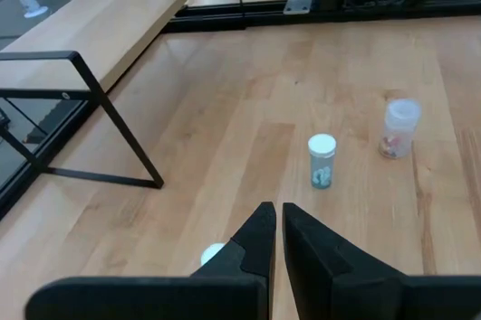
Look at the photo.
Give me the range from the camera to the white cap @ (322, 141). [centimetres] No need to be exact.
about 28 cm
